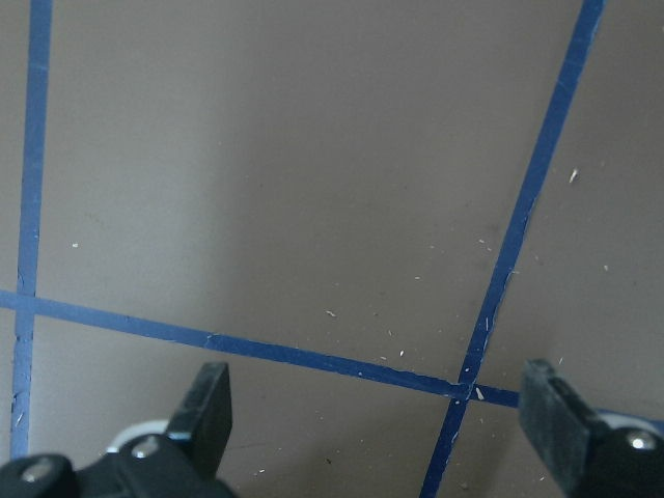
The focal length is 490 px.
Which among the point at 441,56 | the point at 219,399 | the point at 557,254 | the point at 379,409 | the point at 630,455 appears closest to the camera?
the point at 630,455

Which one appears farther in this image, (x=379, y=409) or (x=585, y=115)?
(x=379, y=409)

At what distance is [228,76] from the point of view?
0.738ft

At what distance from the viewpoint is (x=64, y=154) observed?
0.771 ft

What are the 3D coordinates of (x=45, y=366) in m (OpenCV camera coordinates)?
(-0.162, 0.065, 0.266)

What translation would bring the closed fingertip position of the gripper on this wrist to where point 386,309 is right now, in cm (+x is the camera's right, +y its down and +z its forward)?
(1.3, -0.6, 9.6)

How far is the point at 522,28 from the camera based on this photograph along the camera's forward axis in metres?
0.22

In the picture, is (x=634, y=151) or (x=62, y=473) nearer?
(x=62, y=473)

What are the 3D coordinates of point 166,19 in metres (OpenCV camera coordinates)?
(-0.079, -0.103, 0.219)

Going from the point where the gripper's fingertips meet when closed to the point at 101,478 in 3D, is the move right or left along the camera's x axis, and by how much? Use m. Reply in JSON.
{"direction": "left", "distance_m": 0.059}

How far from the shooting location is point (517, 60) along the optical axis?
222 mm

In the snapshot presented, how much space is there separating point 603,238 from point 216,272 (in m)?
0.20

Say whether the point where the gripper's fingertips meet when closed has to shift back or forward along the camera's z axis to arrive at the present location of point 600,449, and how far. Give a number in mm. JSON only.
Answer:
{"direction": "back", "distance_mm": 64}

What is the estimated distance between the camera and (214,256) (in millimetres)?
248

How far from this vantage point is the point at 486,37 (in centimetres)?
21.9

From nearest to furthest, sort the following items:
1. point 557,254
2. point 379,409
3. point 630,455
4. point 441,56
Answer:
point 630,455
point 441,56
point 557,254
point 379,409

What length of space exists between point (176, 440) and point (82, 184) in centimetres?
17.7

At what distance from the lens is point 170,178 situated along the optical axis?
238 millimetres

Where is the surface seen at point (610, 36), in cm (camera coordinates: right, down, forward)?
(12.2, -9.6, 21.9)

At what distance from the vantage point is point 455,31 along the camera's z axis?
0.22 meters

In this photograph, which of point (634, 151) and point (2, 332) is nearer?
point (634, 151)

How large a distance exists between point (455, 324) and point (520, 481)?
0.357 ft

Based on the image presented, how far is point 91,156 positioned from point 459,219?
0.599 ft

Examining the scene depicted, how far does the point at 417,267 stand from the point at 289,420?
0.371ft

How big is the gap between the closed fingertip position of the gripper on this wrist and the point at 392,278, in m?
0.10

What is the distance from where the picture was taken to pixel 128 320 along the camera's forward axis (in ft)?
0.85
